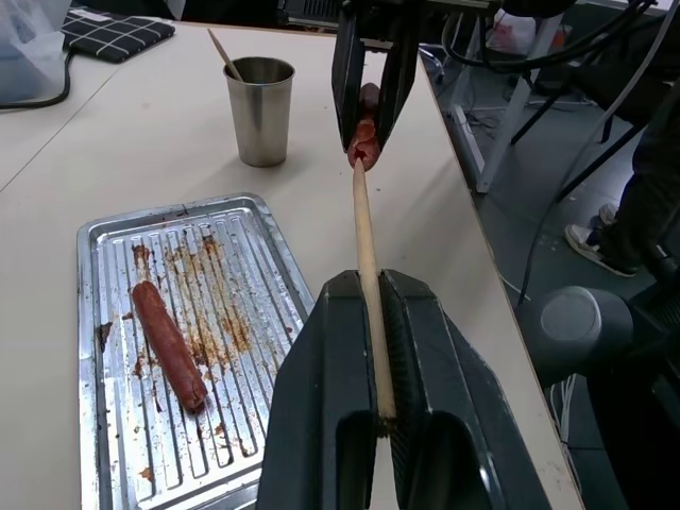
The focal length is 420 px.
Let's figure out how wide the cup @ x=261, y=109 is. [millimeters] 52 millimeters
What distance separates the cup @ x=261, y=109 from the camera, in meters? 0.384 meters
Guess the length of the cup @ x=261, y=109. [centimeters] 10.1 centimeters
